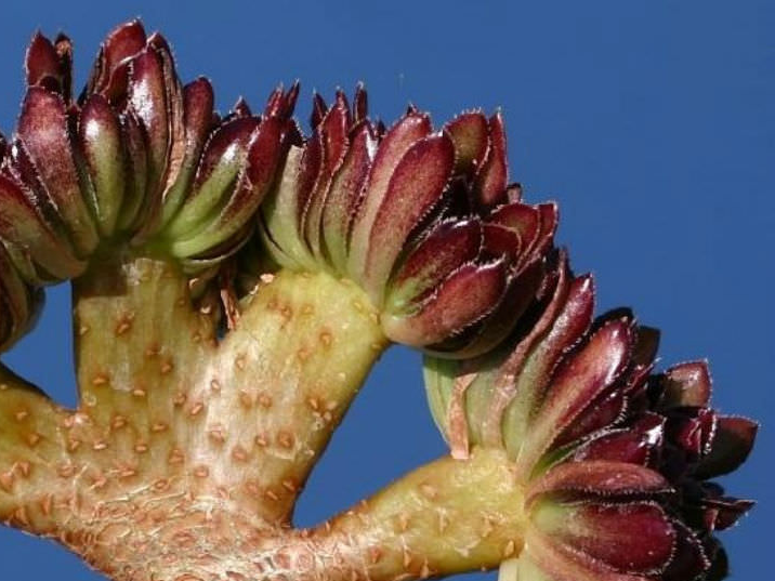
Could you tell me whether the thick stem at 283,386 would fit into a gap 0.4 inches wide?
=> No.
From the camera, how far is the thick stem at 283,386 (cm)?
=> Roughly 50.5 centimetres.
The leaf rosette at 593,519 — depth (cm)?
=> Roughly 46.9 centimetres.
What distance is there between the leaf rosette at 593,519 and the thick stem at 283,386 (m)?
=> Roughly 0.067 metres.
